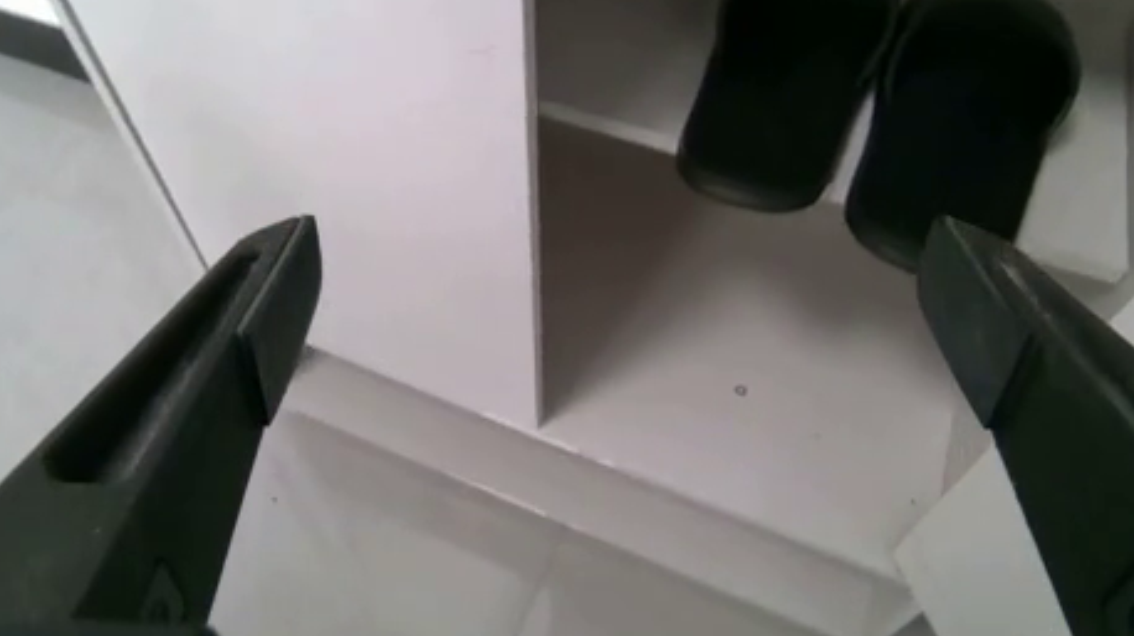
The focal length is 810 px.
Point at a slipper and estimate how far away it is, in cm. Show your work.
Position in the image: (808, 8)
Edges: (713, 46), (864, 94)
Size in pixels = √((864 − 713)² + (94 − 46)²) = 158 px
Real size ≈ 8.3 cm
Depth = focal length × real size ÷ size in pixels = 810 × 8.3 ÷ 158 = 42.6 cm
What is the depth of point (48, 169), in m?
0.898
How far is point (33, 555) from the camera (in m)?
0.067
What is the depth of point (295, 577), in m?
0.649
